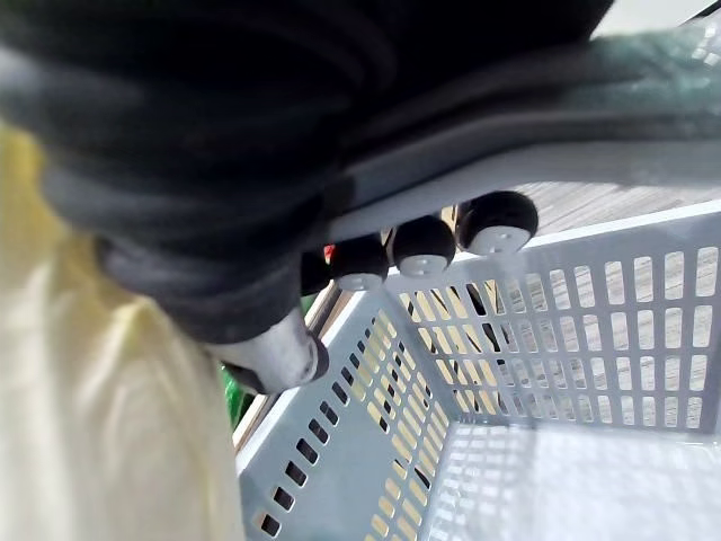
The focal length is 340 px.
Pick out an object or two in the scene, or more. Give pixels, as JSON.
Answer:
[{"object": "perforated wall", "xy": [587, 327]}]

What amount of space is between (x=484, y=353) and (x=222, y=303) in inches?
10.64

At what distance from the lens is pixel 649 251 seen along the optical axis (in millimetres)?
191

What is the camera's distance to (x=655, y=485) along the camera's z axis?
253 millimetres

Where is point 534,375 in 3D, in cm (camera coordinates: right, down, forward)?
(15.0, 7.6, 28.1)

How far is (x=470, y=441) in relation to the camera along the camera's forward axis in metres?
0.34

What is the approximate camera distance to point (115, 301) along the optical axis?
4.52 inches

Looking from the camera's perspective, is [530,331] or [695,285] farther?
[530,331]

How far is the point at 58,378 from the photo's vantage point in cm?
10.2

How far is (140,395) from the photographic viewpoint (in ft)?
0.35

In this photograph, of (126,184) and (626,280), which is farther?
(626,280)

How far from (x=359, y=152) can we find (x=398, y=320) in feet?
0.86

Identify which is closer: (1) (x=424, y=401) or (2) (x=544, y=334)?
(2) (x=544, y=334)

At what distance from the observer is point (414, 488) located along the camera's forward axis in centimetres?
30.6

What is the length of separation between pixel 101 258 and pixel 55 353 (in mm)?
66

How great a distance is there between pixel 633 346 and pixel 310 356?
0.794 ft

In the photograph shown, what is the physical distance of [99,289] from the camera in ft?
0.38

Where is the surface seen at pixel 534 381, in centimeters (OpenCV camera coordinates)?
(15.2, 8.2, 28.4)
